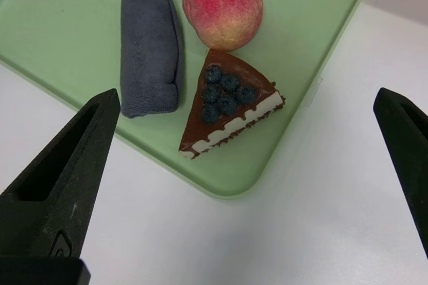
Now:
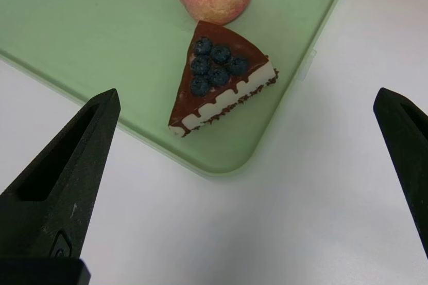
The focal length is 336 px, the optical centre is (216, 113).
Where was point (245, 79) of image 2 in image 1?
[253, 108]
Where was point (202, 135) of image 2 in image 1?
[211, 157]
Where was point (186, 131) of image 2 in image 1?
[195, 154]
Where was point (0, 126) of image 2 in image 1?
[17, 141]
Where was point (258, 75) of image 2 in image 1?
[265, 103]
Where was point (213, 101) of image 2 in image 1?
[222, 128]
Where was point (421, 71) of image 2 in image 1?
[424, 101]
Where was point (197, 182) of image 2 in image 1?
[204, 203]
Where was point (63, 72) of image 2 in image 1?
[78, 90]
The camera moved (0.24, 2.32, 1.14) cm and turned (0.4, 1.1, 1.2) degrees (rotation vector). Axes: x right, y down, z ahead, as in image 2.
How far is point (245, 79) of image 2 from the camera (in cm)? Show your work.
Match in image 1: (253, 108)
Lens distortion: small
Corrected for the turn = (253, 108) rotated by (-0.4, -1.1, -1.2) degrees = (246, 110)
Disparity in y = 110 - 79 = 31 px
Pixels from centre = 110 - 113 = -3 px
Depth = (focal length · move down - pixels from centre · move ahead) / disparity = (336 · 2.32 - (-3) · 1.14) / 31 = (779.52 - (-3.42)) / 31 = 782.94 / 31 = 25.3 cm
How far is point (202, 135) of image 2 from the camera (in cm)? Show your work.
Match in image 1: (211, 157)
Lens distortion: small
Corrected for the turn = (211, 157) rotated by (-0.4, -1.1, -1.2) degrees = (205, 160)
Disparity in y = 160 - 135 = 25 px
Pixels from centre = 160 - 113 = 47 px
Depth = (focal length · move down - pixels from centre · move ahead) / disparity = (336 · 2.32 - 47 · 1.14) / 25 = (779.52 - 53.58) / 25 = 725.94 / 25 = 29.0 cm
